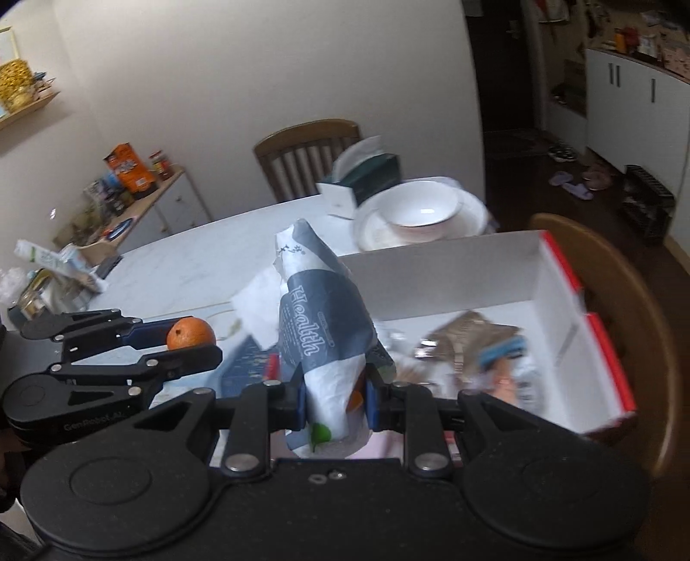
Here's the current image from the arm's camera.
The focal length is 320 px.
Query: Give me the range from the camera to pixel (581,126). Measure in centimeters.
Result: 165.7
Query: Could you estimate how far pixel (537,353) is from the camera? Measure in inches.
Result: 12.0
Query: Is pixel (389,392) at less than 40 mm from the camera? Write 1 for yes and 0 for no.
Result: 0
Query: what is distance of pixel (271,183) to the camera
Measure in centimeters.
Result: 130.3
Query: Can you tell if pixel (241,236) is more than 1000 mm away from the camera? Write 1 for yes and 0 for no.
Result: 0
